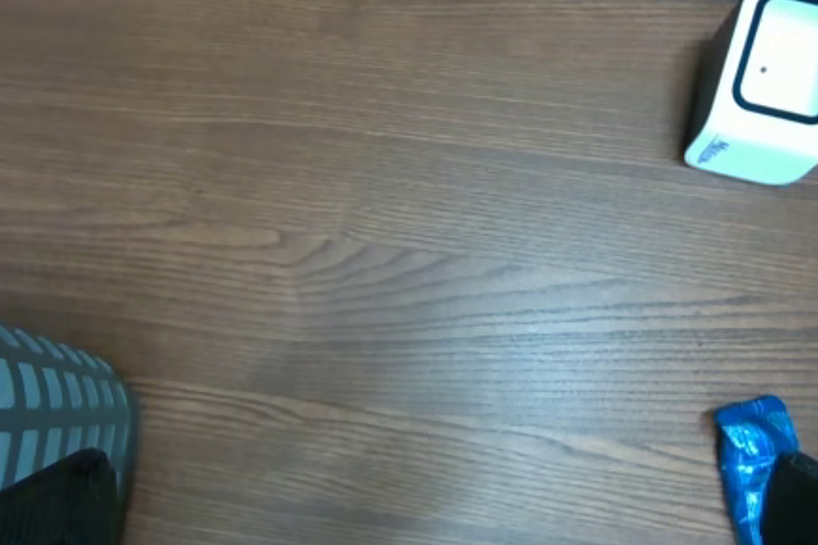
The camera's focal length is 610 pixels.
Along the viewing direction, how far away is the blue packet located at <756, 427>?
about 43 cm
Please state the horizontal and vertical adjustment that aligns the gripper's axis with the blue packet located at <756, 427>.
right by 23 cm / down by 22 cm
